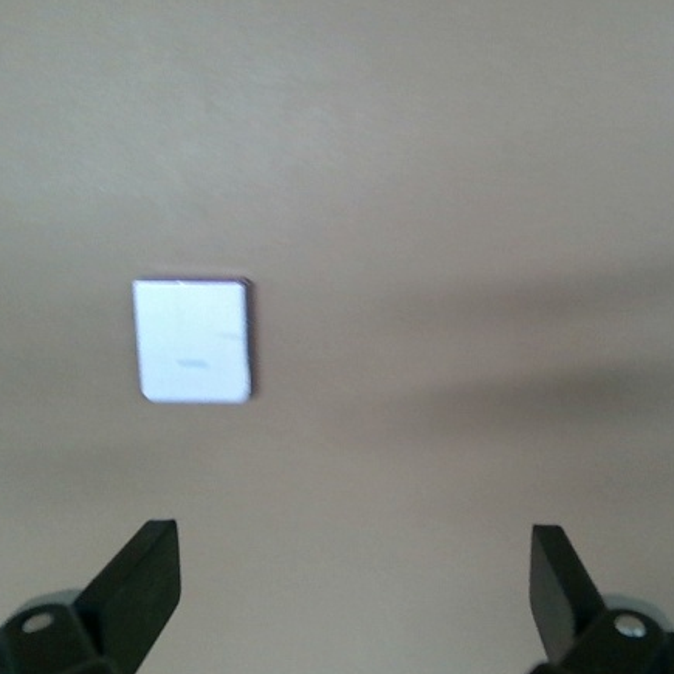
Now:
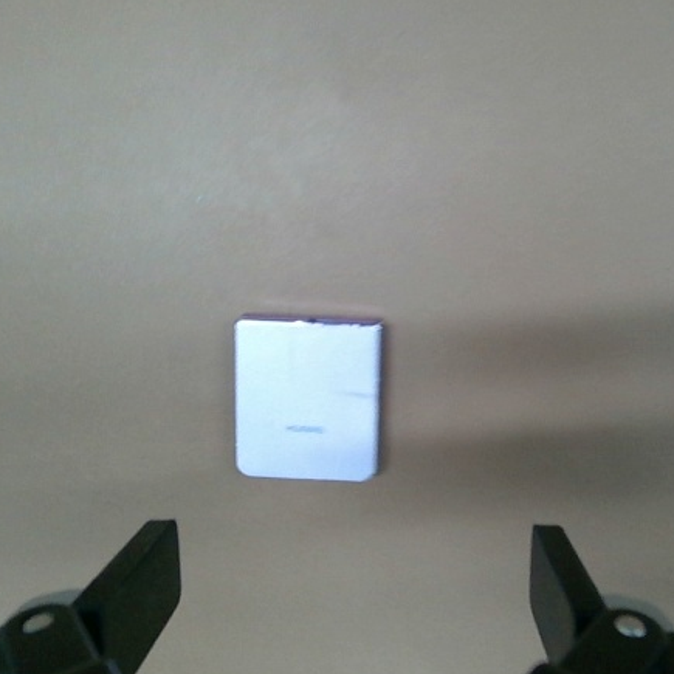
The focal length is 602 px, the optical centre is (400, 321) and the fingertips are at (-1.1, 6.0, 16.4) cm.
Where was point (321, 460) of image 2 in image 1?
[206, 387]
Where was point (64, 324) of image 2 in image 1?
[5, 290]
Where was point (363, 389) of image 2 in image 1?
[234, 332]
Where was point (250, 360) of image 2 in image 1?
[146, 311]
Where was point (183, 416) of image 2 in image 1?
[101, 357]
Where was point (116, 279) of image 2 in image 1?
[42, 253]
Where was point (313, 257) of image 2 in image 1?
[192, 233]
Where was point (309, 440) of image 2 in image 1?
[195, 372]
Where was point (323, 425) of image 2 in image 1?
[205, 359]
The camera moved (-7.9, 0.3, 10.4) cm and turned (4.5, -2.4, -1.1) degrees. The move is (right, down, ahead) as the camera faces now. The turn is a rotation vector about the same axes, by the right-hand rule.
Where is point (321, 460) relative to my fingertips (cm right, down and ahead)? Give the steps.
In image 1: (206, 387)
Lens distortion: small
Without the rotation = (206, 387) rotated by (-4.5, 2.4, 1.1) degrees = (230, 431)
Parallax in x = 230 - 321 = -91 px
Pixels from centre = 230 - 400 = -170 px
Depth = (focal length · move right - pixels from centre · move ahead) / parallax = (602 · (-7.9) - (-170) · 10.4) / (-91) = (-4755.8 - (-1768)) / (-91) = -2987.8 / (-91) = 32.8 cm
Right of the camera = (x - centre x) · depth / focal length = (321 - 400) · 32.8 / 602 = -4.3 cm
Down from the camera = (y - centre y) · depth / focal length = (460 - 321) · 32.8 / 602 = 7.6 cm
Offset = (right, down, depth) - fingertips = (-4.3, 7.6, 32.8) - (-1.1, 6.0, 16.4) = (-3.2, 1.6, 16.4) cm
Between the fingers? no
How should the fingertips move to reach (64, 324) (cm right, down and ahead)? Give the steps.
In image 1: (5, 290)
Lens distortion: small, but there's too little parallax to triangulate reliably
Depth ≈ 32.9 cm
Right of the camera ≈ -18.6 cm
Down from the camera ≈ 0.2 cm
Offset = (right, down, depth) - fingertips = (-18.6, 0.2, 32.9) - (-1.1, 6.0, 16.4) = (-17.5, -5.8, 16.5) cm
Between the fingers? no
